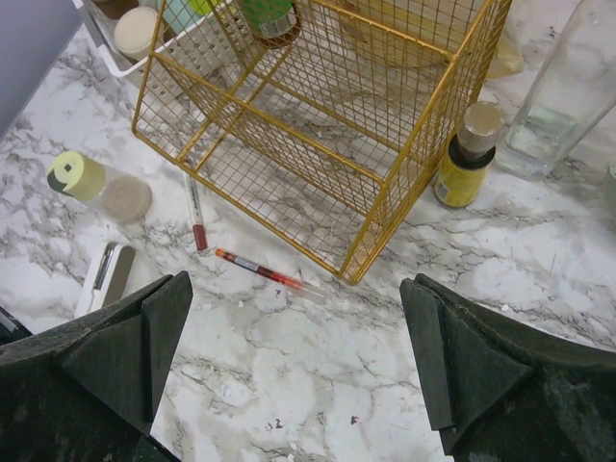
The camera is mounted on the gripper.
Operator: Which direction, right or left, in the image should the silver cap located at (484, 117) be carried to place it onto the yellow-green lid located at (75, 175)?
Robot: Left.
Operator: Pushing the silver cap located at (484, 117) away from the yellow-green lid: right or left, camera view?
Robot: Right.
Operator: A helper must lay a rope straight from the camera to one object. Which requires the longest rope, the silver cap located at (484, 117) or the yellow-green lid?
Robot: The yellow-green lid.
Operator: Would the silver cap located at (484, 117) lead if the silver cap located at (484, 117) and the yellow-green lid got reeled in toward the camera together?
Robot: Yes.
